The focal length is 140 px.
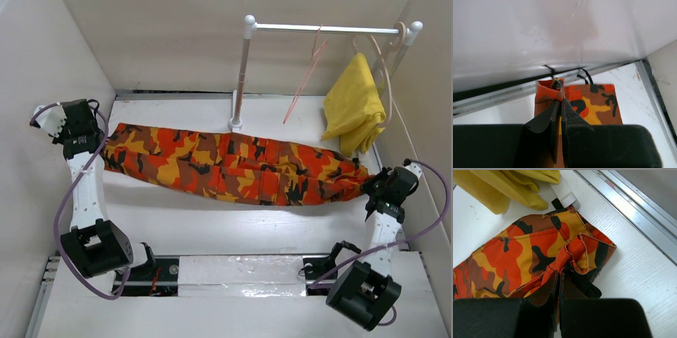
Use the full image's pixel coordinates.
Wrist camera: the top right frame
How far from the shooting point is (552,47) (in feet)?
0.86

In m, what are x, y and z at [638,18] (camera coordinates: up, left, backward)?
(0.116, -0.123, -0.231)

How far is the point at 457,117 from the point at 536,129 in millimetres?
370

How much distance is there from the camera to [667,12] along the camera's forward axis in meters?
0.24

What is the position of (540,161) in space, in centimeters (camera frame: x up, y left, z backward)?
(-3.4, 1.1, -6.0)

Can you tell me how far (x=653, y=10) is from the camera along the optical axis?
0.717 ft

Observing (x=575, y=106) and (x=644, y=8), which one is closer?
(x=644, y=8)

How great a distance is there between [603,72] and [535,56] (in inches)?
11.12

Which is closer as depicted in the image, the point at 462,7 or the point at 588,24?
the point at 462,7

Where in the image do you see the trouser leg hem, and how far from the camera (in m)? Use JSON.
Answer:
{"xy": [549, 90], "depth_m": 0.138}

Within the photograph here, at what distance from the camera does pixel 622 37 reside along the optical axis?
30.3 cm

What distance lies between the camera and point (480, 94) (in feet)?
1.31

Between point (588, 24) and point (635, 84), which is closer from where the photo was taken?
point (588, 24)

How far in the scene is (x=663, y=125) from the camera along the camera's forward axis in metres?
0.51

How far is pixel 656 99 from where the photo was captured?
52.9 cm

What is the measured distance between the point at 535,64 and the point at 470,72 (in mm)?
133

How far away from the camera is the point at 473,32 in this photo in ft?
0.52

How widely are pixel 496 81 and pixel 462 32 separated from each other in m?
0.25
